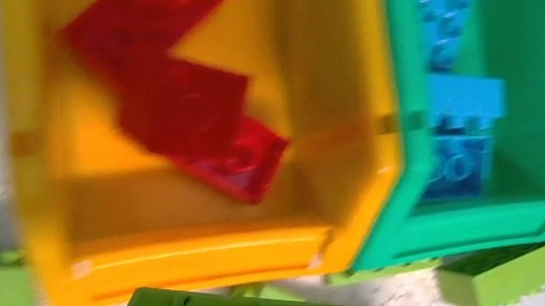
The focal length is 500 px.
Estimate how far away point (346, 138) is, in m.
0.19
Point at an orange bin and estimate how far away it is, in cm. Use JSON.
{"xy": [115, 223], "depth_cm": 21.2}
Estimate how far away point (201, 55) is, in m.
0.23
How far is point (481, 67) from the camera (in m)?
0.28
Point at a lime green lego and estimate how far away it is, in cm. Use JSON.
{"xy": [486, 280], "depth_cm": 24.3}
